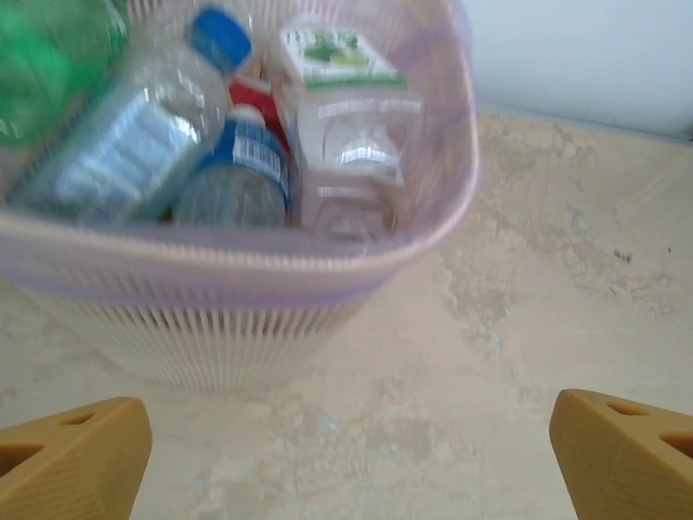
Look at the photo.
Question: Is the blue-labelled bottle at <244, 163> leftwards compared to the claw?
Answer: Yep

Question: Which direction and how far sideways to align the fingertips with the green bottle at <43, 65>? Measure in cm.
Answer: Left by 13.7 cm

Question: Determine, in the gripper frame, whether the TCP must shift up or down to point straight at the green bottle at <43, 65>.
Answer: Up

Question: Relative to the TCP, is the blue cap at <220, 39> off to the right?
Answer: Nope

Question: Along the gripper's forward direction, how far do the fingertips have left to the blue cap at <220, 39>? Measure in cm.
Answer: 18.2 cm

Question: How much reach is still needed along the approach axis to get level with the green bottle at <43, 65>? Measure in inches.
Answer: 5.4 in

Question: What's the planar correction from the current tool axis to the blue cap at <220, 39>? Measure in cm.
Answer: Left by 6.7 cm; up by 7.8 cm

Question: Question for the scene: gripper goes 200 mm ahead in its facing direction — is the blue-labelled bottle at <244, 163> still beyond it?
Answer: Nope

